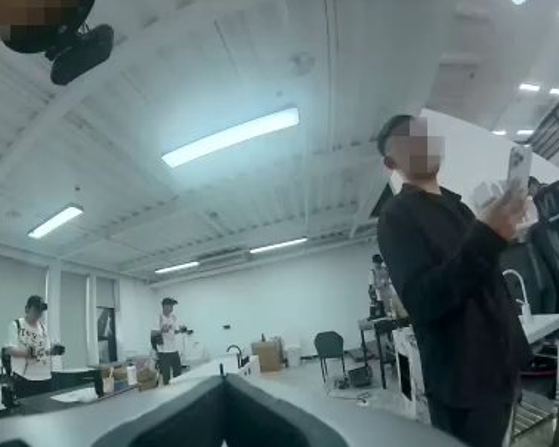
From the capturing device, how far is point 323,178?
3.239m

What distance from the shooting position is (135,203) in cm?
256.8

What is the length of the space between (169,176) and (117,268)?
10.725 feet

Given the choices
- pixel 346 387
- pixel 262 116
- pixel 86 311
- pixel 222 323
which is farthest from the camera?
pixel 222 323

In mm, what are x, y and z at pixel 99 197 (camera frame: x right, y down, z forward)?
(-2158, -416, 2205)

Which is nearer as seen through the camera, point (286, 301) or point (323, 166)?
point (323, 166)

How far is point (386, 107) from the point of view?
224.3 centimetres

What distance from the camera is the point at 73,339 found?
8.621ft

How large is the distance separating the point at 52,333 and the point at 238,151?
13.704ft

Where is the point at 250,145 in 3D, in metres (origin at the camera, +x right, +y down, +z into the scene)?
(-0.281, -0.822, 2.340)

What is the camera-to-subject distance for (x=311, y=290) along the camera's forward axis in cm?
479.4

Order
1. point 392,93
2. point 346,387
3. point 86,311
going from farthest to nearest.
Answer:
point 86,311
point 346,387
point 392,93

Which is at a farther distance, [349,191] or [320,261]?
[320,261]

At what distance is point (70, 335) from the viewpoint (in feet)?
8.570

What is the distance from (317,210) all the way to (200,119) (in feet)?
9.027

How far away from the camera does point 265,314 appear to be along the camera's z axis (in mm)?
4647

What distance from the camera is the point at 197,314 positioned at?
4729 millimetres

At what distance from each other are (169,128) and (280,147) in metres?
1.172

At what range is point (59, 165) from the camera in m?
1.560

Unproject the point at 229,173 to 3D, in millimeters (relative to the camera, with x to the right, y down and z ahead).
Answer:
(-575, -606, 2651)

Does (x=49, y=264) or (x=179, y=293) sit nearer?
(x=49, y=264)

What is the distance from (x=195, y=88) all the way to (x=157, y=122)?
45.3 centimetres

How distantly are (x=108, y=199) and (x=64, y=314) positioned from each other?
2700mm
